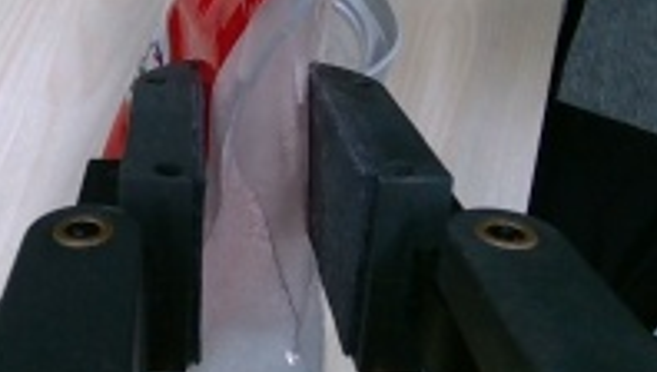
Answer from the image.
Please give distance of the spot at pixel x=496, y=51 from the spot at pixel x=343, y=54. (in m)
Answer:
0.136m
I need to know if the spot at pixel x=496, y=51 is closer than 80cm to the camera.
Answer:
yes
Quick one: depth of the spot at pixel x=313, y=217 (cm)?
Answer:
11.1cm
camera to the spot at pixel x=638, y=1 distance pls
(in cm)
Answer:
120.8cm
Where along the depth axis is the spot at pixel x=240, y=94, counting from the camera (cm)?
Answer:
11.2cm
